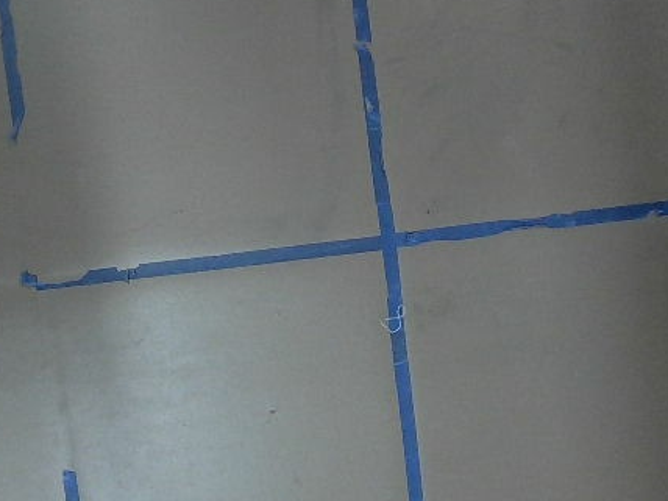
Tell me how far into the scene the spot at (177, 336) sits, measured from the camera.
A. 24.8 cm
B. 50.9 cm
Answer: B
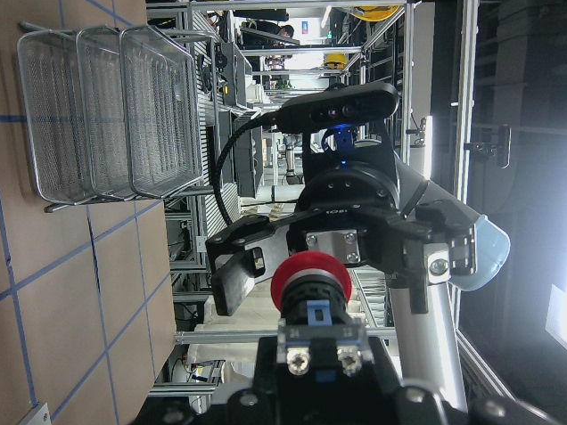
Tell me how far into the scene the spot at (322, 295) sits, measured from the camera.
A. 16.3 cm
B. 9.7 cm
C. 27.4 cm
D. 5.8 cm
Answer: A
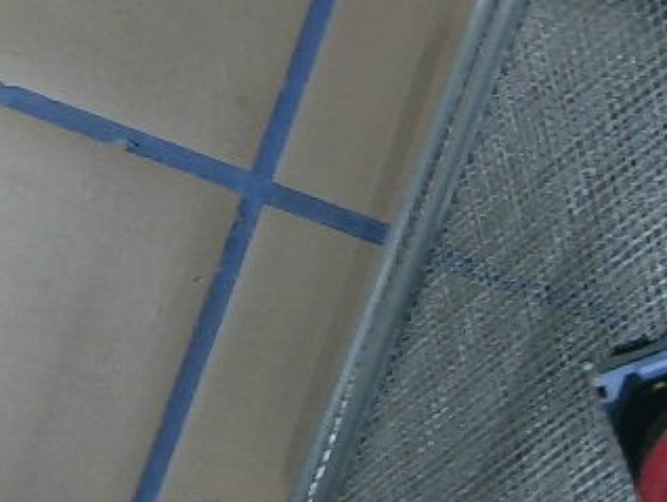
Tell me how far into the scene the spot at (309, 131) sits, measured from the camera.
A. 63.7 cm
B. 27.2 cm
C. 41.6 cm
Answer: C
